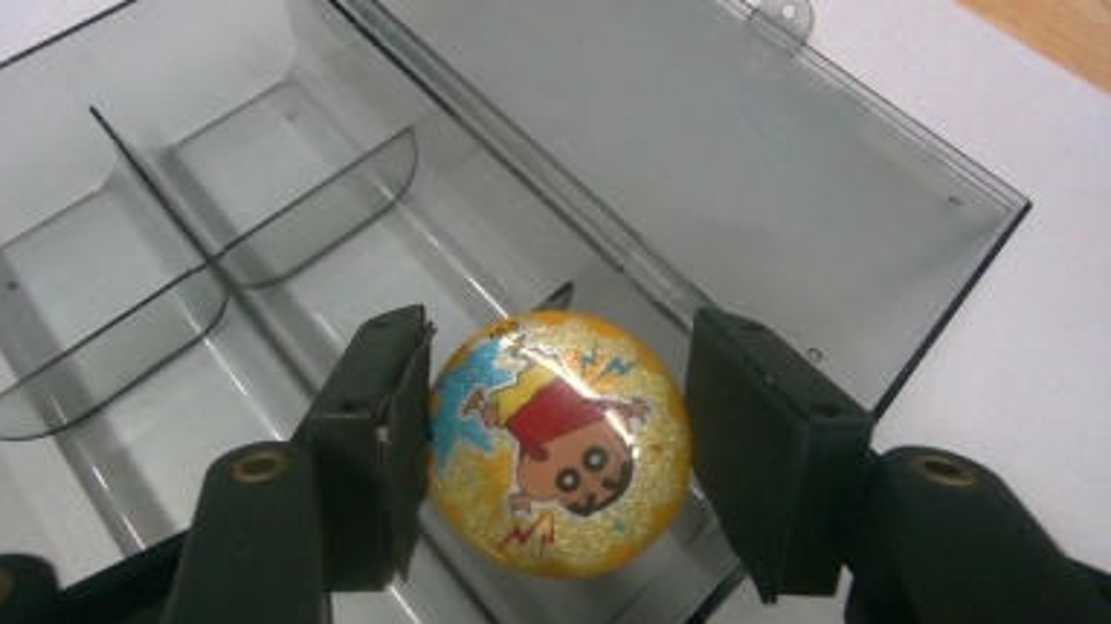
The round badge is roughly 0.036 m across.
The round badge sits 0.086 m from the camera.
